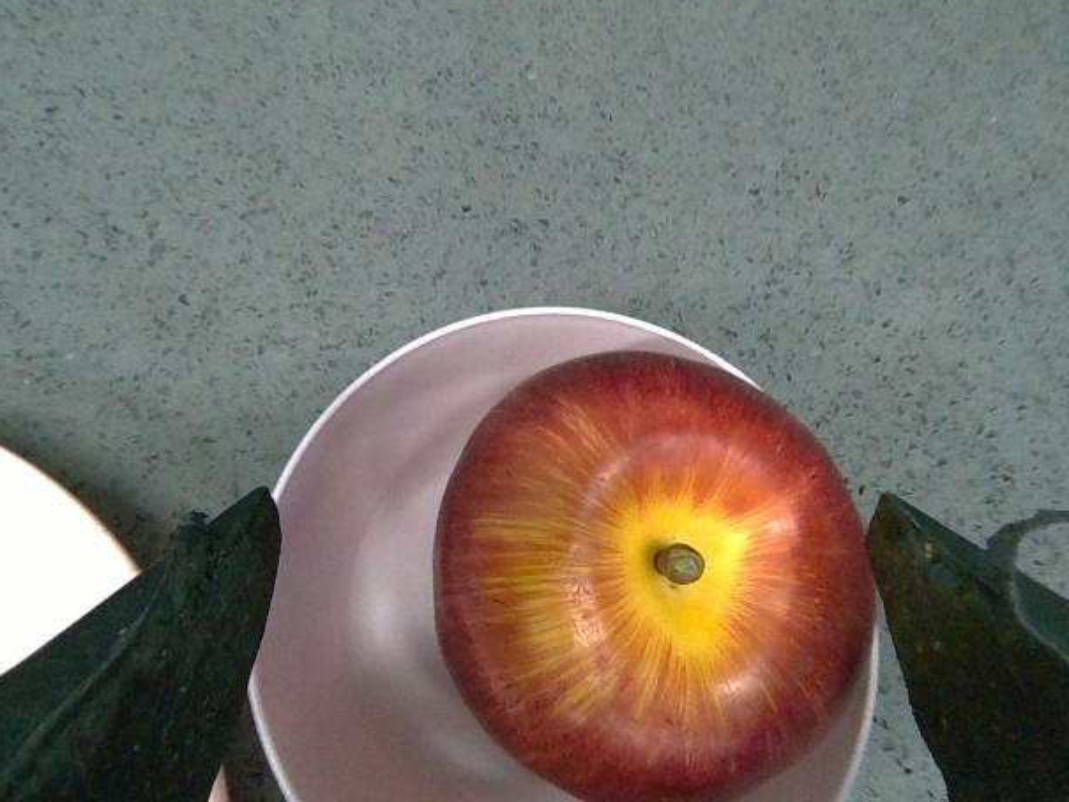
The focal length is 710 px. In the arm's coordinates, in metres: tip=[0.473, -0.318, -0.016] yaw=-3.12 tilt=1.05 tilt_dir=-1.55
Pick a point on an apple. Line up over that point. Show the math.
Apple: at (654, 580)
Spot straight below the gripper: (570, 525)
Error right in the picture ~ 0.013 m
Error up in the picture ~ -0.007 m
Picture right, in the arm's axes = (cos(yaw), sin(yaw)) = (cos(-3.12), sin(-3.12)) = (-1.000, -0.022)
Picture up, in the arm's axes = (-sin(yaw), cos(yaw)) = (0.022, -1.000)
Move = error right * picture right + error up * picture up = 0.013 * (-1.000, -0.022) + (-0.007) * (0.022, -1.000) = (-0.013, 0.007) m
Goal = tip + move = (0.473, -0.318) + (-0.013, 0.007) = (0.460, -0.311) m
Distance to move = sqrt((-0.013)**2 + 0.007**2) = 0.015 m
Lined up already (within 0.02 m)? 0.015 < 0.02, so yes
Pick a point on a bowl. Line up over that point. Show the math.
Bowl: at (364, 721)
Spot straight below the gripper: (570, 525)
Error right in the picture ~ -0.036 m
Error up in the picture ~ -0.023 m
Picture right, in the arm's axes = (cos(yaw), sin(yaw)) = (cos(-3.12), sin(-3.12)) = (-1.000, -0.022)
Picture up, in the arm's axes = (-sin(yaw), cos(yaw)) = (0.022, -1.000)
Move = error right * picture right + error up * picture up = -0.036 * (-1.000, -0.022) + (-0.023) * (0.022, -1.000) = (0.035, 0.024) m
Goal = tip + move = (0.473, -0.318) + (0.035, 0.024) = (0.508, -0.294) m
Distance to move = sqrt(0.035**2 + 0.024**2) = 0.042 m
Lined up already (within 0.02 m)? 0.042 >= 0.02, so no
